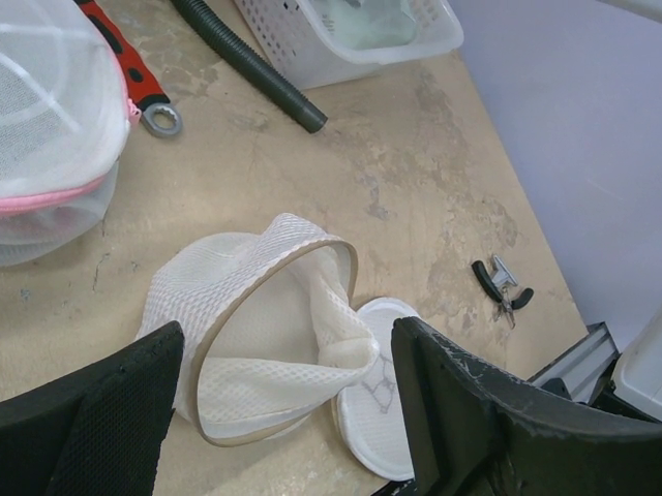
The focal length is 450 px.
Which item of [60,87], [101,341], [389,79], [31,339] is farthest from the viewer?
[389,79]

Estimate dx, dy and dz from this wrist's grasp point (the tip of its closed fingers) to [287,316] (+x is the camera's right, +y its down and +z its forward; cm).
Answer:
(-2.6, 3.3, 23.4)

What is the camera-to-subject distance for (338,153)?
0.49m

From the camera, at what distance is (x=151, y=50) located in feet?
1.30

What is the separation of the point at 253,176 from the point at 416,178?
235mm

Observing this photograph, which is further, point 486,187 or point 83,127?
point 486,187

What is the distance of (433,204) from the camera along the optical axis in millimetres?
568

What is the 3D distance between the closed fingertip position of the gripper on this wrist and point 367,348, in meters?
0.18

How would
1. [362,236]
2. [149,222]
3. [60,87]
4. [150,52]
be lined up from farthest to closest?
[362,236] → [150,52] → [149,222] → [60,87]

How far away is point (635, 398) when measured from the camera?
0.38 m

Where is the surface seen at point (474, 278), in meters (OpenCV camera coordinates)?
(0.179, 0.038, 0.561)

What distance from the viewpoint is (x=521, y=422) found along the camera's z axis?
0.07 metres

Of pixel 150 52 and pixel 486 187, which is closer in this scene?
pixel 150 52

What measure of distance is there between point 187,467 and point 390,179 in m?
0.37

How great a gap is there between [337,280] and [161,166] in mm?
173

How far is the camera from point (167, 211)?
1.148 feet

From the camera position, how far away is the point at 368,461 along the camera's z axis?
36.1 centimetres

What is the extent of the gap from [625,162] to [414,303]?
1.358ft

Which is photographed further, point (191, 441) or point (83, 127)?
point (191, 441)

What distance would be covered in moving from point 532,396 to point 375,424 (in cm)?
32.8

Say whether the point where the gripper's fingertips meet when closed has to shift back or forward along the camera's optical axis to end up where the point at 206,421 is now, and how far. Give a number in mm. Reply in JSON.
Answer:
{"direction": "forward", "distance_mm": 97}

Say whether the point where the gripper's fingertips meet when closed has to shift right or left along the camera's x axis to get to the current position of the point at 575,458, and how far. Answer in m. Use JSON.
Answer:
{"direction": "right", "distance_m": 0.042}

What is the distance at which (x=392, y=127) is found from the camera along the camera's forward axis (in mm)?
573

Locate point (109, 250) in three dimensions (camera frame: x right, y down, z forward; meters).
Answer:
(-0.159, 0.002, 0.313)

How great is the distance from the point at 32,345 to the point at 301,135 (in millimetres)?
311

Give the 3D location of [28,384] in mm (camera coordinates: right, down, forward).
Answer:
(-181, 82, 258)

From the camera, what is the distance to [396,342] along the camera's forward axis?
0.14 m
